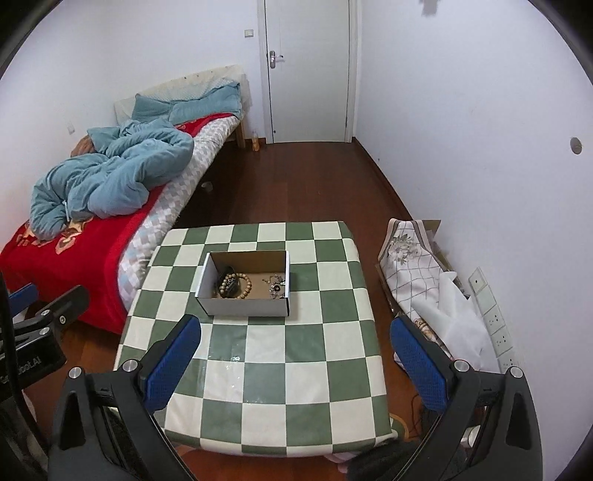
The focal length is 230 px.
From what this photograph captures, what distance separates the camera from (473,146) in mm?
623

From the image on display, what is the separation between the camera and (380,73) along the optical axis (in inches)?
50.31

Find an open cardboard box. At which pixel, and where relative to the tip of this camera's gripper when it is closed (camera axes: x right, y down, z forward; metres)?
(245,307), offset (-0.098, 0.073, 0.299)

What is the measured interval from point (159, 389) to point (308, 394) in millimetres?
351

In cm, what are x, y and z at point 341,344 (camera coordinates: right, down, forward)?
(9.0, 17.9, 40.9)

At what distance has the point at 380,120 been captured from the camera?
1503 millimetres

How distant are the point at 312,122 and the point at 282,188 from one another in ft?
3.533

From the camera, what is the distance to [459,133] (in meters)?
0.690

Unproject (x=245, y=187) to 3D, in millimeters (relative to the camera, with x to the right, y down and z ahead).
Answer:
(-373, -483, 1650)

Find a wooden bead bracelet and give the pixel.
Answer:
(241, 287)

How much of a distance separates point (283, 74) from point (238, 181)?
1.216m

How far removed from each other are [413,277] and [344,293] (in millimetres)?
432

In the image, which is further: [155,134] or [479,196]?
[155,134]

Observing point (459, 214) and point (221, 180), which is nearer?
point (459, 214)

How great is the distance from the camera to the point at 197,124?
4.652ft

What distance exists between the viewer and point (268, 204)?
1489 mm

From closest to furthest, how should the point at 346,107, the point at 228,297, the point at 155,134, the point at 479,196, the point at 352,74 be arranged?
the point at 228,297 → the point at 479,196 → the point at 155,134 → the point at 352,74 → the point at 346,107

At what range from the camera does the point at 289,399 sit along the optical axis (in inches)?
13.32

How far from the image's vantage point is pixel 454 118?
0.688 meters
